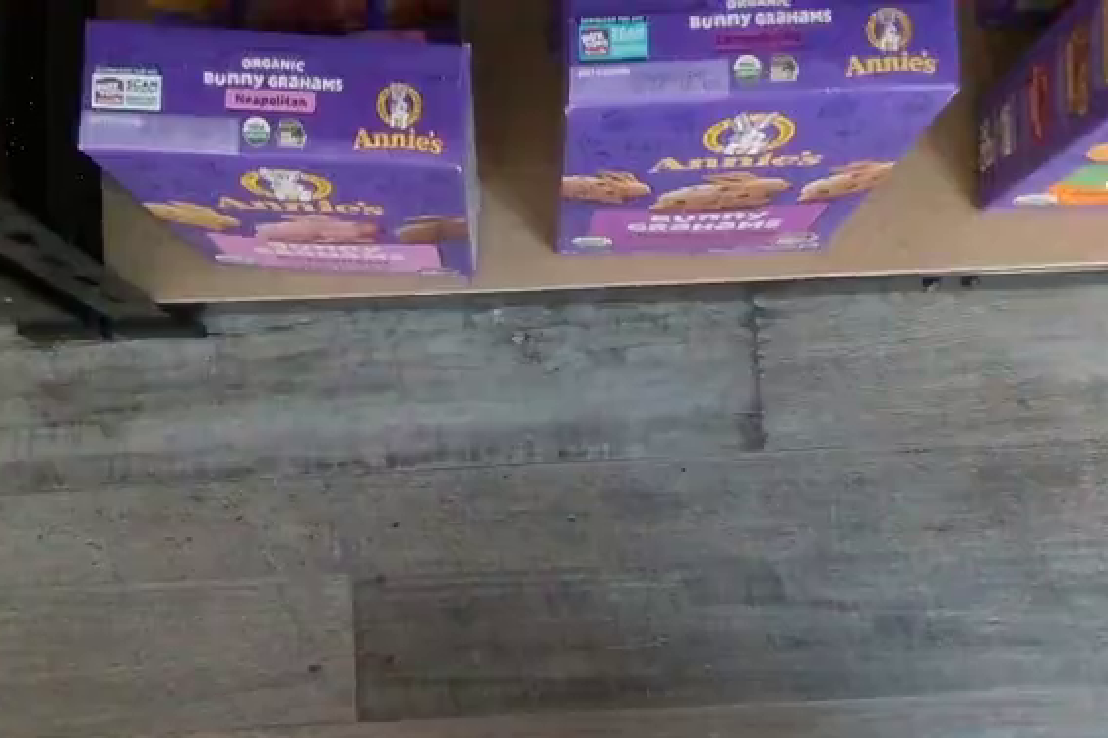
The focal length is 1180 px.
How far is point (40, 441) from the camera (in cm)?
69.3
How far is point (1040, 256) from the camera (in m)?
0.61
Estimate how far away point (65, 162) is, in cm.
57.9
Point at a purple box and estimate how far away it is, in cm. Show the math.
Location: (292, 152)
Opposite edges: (82, 137), (475, 162)
Size in the image = √((475 - 82)² + (162 - 137)²) = 394 px
Physical size ≈ 13.9 cm
Depth = focal length · physical size / size in the image = 1180 · 13.9 / 394 = 41.6 cm
